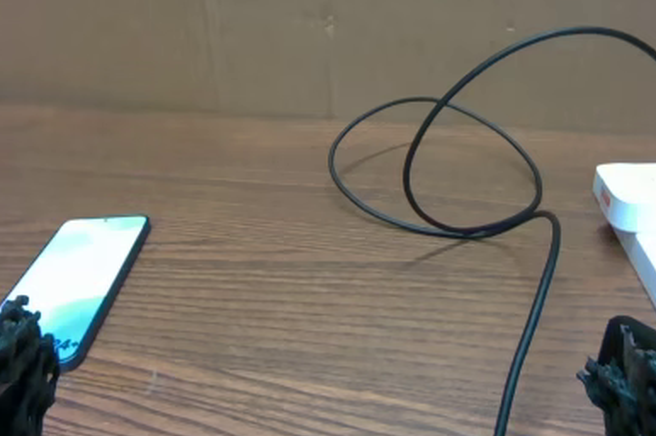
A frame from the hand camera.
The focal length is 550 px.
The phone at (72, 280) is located 35.7 cm from the end effector's fingertips.
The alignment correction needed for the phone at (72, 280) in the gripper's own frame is 18.8 cm left and 18.3 cm down.
